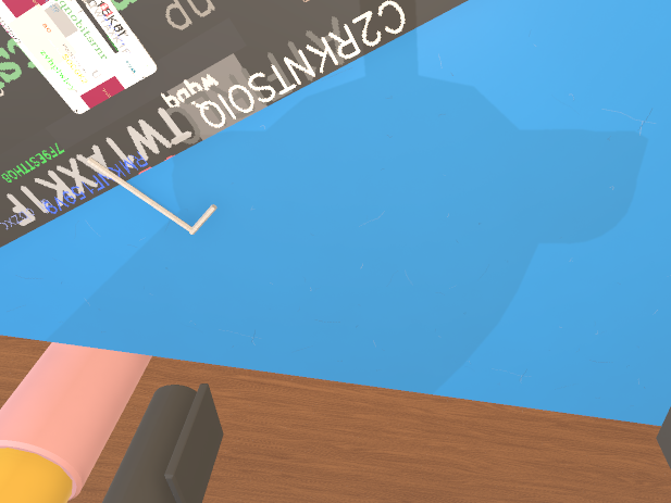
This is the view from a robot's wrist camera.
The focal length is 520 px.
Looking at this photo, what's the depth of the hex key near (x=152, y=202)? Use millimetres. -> roughly 308 mm
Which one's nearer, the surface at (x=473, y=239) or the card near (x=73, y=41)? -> the card near (x=73, y=41)
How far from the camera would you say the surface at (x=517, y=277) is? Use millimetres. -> roughly 318 mm
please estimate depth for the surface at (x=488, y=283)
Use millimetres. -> roughly 322 mm
